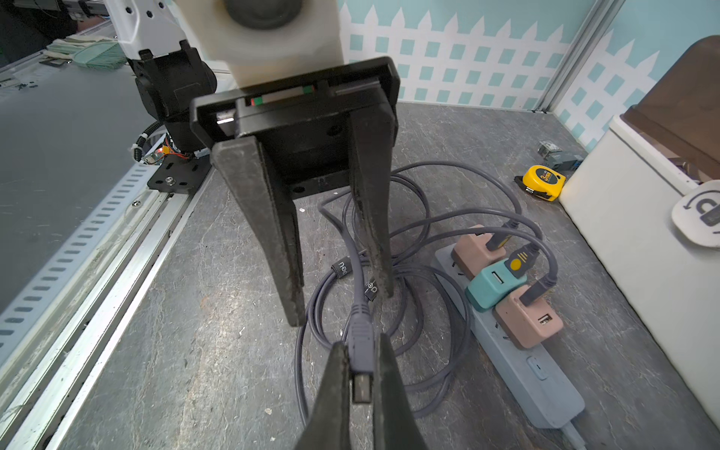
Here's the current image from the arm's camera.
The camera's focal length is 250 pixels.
Q1. Looking at this photo, is the surface at (440, 286) or the grey USB plug located at (360, 370) farther from where the picture was taken?
A1. The surface at (440, 286) sits farther back.

Q2. What's the as-the-crow-flies distance from the grey USB plug located at (360, 370) to the surface at (368, 30)? Roughly is fine.
A2. I'd say 66 cm.

Q3. How much is the distance from the surface at (119, 246) to the surface at (208, 296)? Roughly is fine.
A3. It's about 14 cm.

Q4. How far apart, point to point, are the surface at (397, 411) and the surface at (236, 169)? Roughly is fine.
A4. ~10 cm

Q5. how far is the surface at (440, 286) from the surface at (463, 434) in real life
Roughly is fine.
A5. 13 cm

Q6. From the viewpoint of this shot, is the surface at (119, 246) under 20 cm away?
A6. no

Q7. Need to know the nearer one: the surface at (368, 30) or the surface at (463, 434).
A7. It looks like the surface at (463, 434) is nearer.

